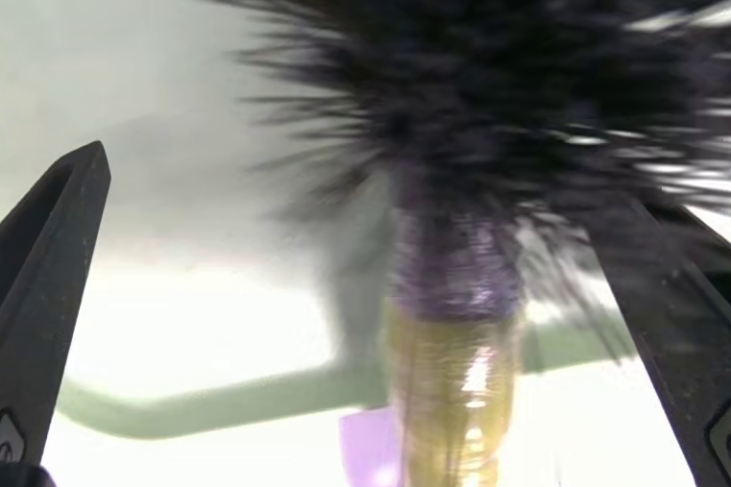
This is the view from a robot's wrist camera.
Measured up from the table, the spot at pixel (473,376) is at 1.4 inches.
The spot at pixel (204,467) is 0.0 inches above the table.
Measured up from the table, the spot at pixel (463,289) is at 1.4 inches.
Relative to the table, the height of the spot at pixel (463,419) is 1.5 inches.
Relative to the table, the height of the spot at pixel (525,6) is 0.8 inches.
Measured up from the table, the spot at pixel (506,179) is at 1.0 inches.
